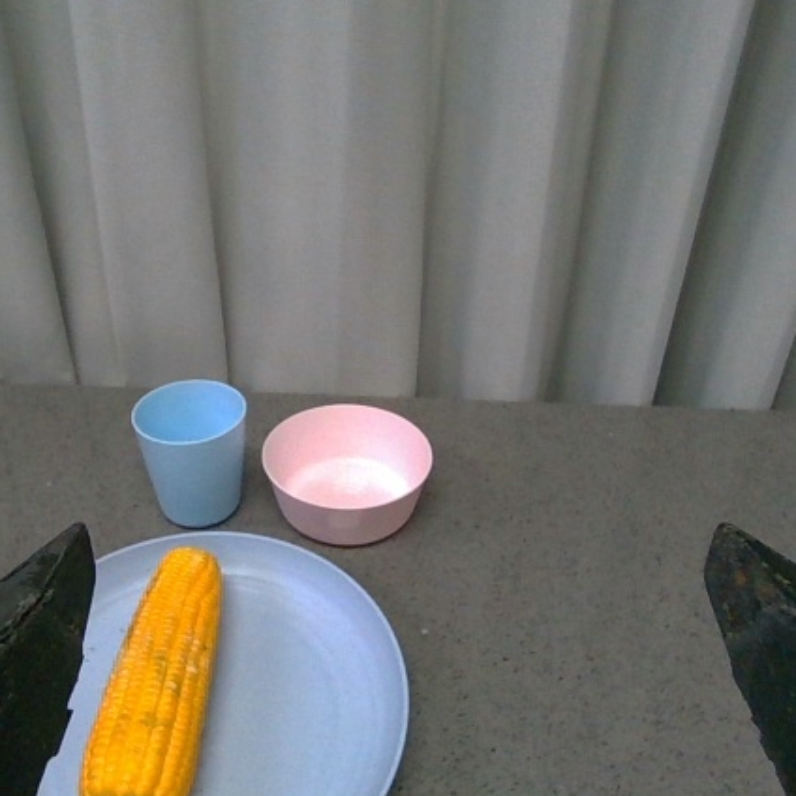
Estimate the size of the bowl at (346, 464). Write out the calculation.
Real size ≈ 11.4 cm
Edges: (269, 474), (427, 474)
Apparent size = 427 - 269 = 158 px
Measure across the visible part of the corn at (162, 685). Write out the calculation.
Real size ≈ 4.8 cm
Edges: (111, 676), (207, 693)
Apparent size = sqrt((207 - 111)^2 + (693 - 676)^2) = 97 px
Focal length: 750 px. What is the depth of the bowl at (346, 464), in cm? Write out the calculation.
Depth = focal length * real size / apparent size = 750 * 11.4 / 158 = 54.1 cm
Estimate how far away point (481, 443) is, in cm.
61.7
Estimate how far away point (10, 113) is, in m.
0.567
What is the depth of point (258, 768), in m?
0.367
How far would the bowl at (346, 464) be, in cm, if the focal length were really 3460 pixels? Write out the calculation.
Depth = focal length * real size / apparent size = 3460 * 11.4 / 158 = 249.6 cm
